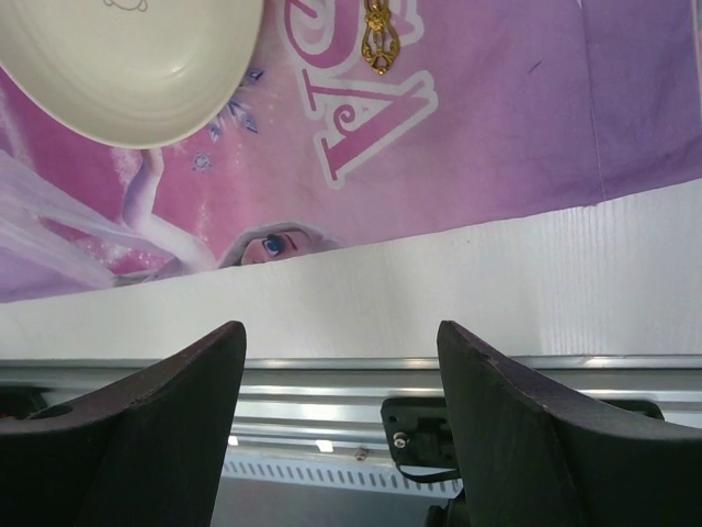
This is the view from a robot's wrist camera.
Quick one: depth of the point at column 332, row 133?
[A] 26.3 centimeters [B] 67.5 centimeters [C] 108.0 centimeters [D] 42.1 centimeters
[A] 26.3 centimeters
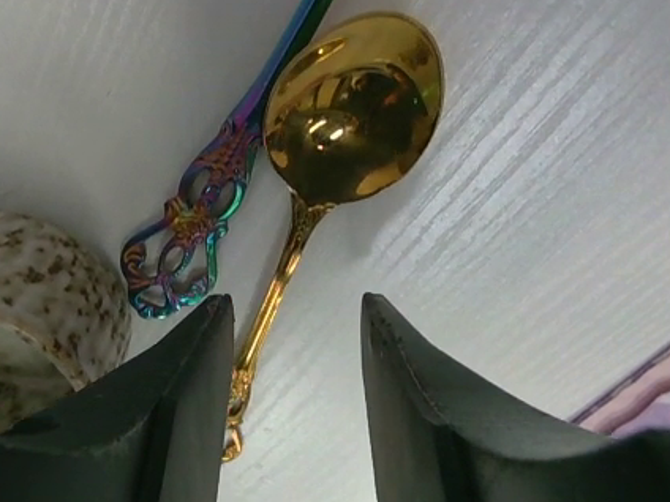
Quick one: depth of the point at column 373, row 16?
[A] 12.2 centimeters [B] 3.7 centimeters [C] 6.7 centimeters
[A] 12.2 centimeters
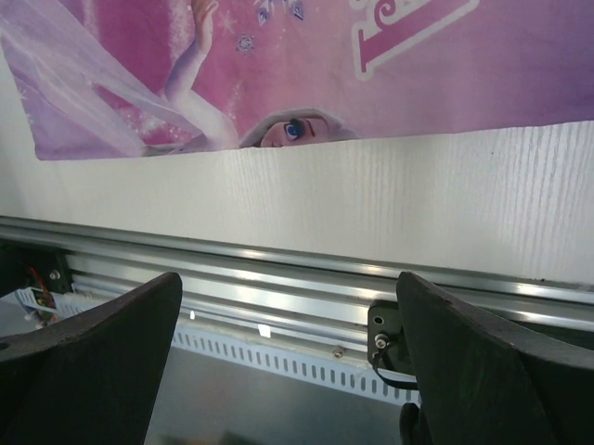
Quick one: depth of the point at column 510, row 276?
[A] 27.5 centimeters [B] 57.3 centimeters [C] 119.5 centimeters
[A] 27.5 centimeters
